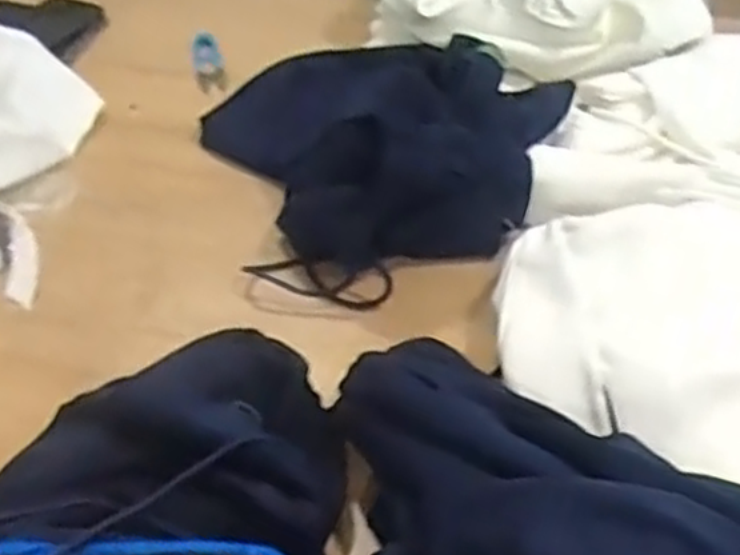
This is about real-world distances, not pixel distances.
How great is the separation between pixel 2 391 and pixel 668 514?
42.8 centimetres

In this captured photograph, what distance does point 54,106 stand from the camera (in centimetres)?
88.9

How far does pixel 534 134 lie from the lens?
756 millimetres

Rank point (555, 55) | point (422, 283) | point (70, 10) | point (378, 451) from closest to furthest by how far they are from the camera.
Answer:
point (378, 451) < point (422, 283) < point (555, 55) < point (70, 10)

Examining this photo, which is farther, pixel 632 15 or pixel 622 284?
pixel 632 15

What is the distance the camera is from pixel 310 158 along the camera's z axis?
2.539ft

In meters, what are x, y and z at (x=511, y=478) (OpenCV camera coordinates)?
(0.067, 0.095, 0.448)

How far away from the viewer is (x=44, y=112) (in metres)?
0.88

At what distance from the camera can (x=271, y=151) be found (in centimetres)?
81.1

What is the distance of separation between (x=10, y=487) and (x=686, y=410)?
1.263ft

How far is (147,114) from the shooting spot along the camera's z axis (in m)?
0.91

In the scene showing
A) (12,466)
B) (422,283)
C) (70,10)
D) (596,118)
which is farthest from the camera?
(70,10)

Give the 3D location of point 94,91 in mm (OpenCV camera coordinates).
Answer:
(-266, -179, 921)

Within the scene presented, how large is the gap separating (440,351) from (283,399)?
0.326 ft

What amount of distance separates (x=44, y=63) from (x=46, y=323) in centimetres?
32.7

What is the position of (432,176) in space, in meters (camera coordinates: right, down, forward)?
(0.044, -0.071, 0.666)

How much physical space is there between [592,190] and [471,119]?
11.6 centimetres

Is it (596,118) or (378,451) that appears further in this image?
(596,118)

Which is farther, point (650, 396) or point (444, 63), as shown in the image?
point (444, 63)

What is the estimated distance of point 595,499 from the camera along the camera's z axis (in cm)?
42.9

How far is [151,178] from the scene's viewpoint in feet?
2.70

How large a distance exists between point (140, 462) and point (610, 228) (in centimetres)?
31.4

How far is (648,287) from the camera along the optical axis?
1.828 ft
